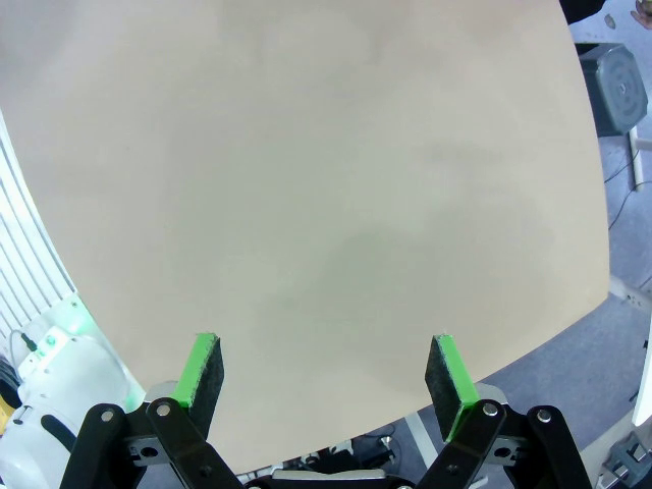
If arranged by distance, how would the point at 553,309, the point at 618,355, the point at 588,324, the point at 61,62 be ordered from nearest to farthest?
1. the point at 61,62
2. the point at 553,309
3. the point at 588,324
4. the point at 618,355

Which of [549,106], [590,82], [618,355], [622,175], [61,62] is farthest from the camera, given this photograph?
[618,355]

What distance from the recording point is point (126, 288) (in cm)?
31.8

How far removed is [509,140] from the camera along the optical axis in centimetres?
32.8

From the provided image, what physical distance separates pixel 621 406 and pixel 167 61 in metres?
3.20

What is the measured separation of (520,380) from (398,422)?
2.152 feet

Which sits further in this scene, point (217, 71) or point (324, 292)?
point (324, 292)

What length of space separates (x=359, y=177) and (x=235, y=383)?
0.806ft

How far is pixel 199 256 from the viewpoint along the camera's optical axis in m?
0.32

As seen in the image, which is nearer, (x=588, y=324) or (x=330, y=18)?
(x=330, y=18)

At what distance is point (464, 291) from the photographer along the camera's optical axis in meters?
0.37

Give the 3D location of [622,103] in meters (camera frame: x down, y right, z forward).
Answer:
(-0.463, 0.918, 0.806)

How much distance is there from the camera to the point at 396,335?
1.237 ft

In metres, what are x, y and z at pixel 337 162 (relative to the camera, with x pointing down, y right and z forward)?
(-0.078, 0.009, 0.313)

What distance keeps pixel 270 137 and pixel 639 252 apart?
2136mm

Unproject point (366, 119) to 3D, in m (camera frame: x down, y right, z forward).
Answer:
(-0.115, 0.033, 0.304)

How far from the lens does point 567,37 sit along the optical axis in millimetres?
298

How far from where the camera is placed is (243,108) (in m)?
0.29

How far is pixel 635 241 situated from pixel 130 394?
2205 mm

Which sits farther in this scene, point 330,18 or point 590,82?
point 590,82

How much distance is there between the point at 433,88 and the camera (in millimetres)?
303

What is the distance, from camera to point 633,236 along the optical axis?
4.790 ft

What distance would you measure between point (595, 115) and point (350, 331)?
3.582 feet
